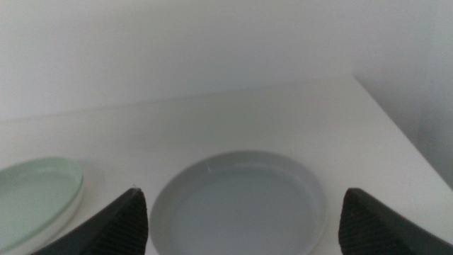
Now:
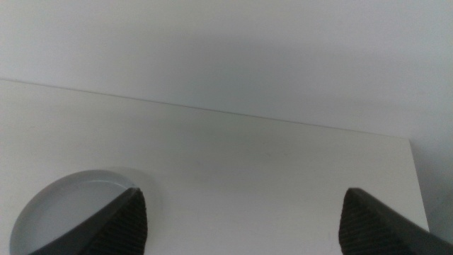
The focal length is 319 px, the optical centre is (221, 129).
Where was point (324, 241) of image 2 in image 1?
[284, 154]
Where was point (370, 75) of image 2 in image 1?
[287, 14]
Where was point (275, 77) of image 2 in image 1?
[203, 41]
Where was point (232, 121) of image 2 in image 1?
[175, 102]
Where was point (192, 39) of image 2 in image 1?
[113, 20]
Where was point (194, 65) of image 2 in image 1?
[122, 49]
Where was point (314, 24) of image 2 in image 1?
out of view
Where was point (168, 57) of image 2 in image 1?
[94, 48]
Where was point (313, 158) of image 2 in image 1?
[260, 105]
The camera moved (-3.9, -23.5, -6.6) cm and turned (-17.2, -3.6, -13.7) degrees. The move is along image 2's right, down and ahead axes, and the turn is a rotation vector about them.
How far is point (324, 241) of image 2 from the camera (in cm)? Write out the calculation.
In image 1: (284, 154)
Lens distortion: small
With the camera's turn undone = (284, 154) rotated by (17.2, 3.6, 13.7) degrees = (310, 75)
Disparity in y = 75 − 241 = -166 px
Pixels from centre = 75 − 129 = -54 px
Depth = (focal length × move down − pixels from centre × move ahead) / disparity = (319 × (-23.5) − (-54) × (-6.6)) / (-166) = (-7496.5 − 356.4) / (-166) = -7852.9 / (-166) = 47.3 cm
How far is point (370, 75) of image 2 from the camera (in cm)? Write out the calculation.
In image 1: (287, 14)
Lens distortion: small
With the camera's turn undone = (287, 14) rotated by (17.2, 3.6, 13.7) degrees = (365, -87)
Disparity in y = -87 − 75 = -162 px
Pixels from centre = -87 − 129 = -216 px
Depth = (focal length × move down − pixels from centre × move ahead) / disparity = (319 × (-23.5) − (-216) × (-6.6)) / (-162) = (-7496.5 − 1425.6) / (-162) = -8922.1 / (-162) = 55.1 cm
